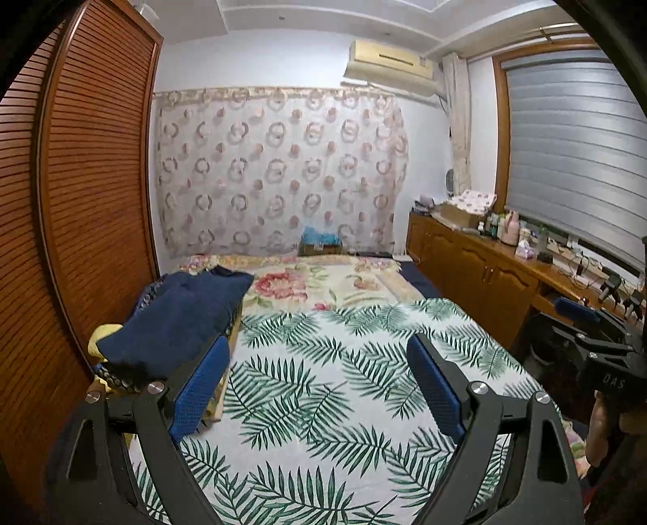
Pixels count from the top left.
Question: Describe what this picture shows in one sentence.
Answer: A bedroom seen past black gripper jaws with blue pads, with a leaf-patterned bed in the middle, wooden louvered doors on the left and a wooden cabinet under a window on the right.

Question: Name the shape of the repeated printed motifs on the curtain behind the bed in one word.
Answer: Rings

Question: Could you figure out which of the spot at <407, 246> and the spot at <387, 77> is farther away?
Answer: Comparing the spot at <387, 77> and the spot at <407, 246>, the more distant object is the spot at <407, 246>.

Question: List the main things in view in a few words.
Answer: Bed, curtains, air conditioner, louvered doors, cabinet, window blind, gripper

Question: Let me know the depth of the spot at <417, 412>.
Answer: The spot at <417, 412> sits 30 centimetres from the camera.

